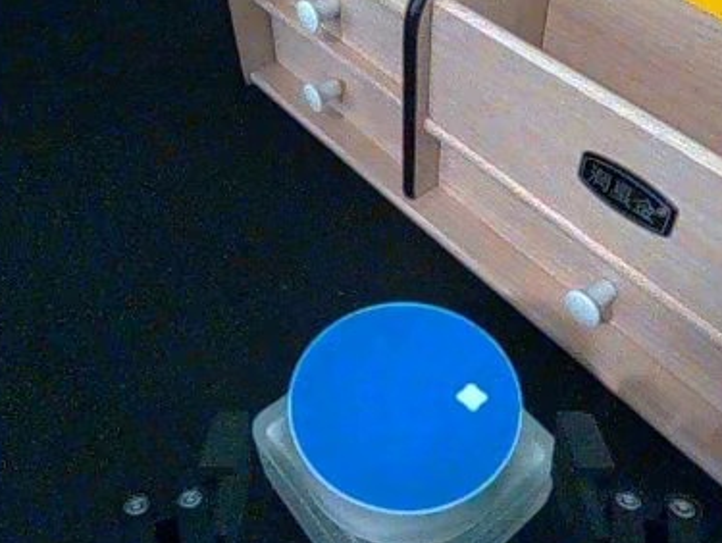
The vector from the point at (108, 158) to the white drawer knobs at (588, 301) has a length of 0.200 meters.
Measured from the camera, the farther of the point at (108, 158) and the point at (451, 74) is the point at (108, 158).
The camera depth at the point at (476, 68) is 0.220 meters.
The z-distance from the camera to the white drawer knobs at (588, 301) is 0.227 meters.
The photo places the point at (464, 399) at a depth of 0.176 meters.
From where the picture was taken, the point at (228, 463) is about 0.148 meters away.
